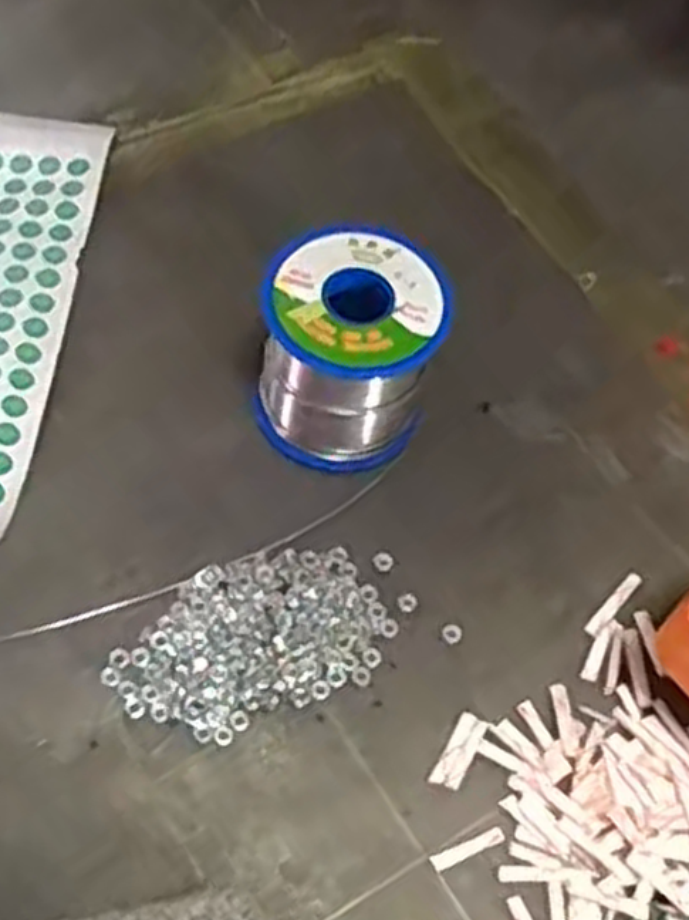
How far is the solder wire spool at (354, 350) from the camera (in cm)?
37.7
